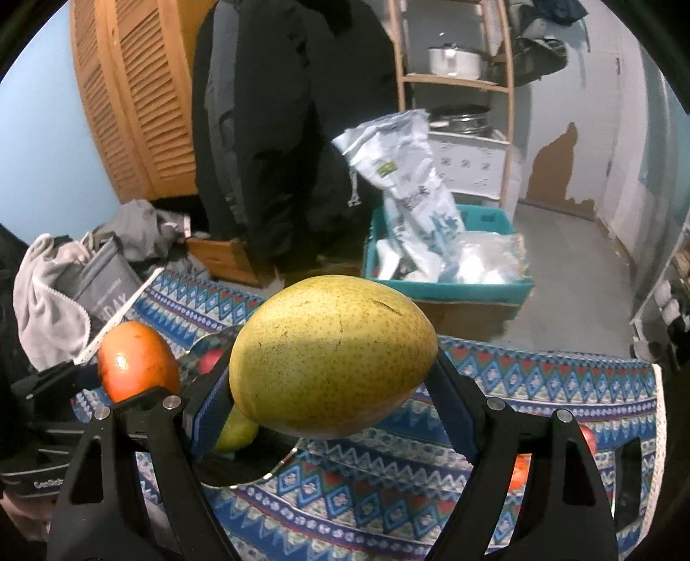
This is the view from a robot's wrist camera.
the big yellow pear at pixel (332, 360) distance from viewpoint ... 73 millimeters
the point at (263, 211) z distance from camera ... 569 millimeters
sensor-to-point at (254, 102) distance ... 428 millimeters
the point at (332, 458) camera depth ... 252 millimeters
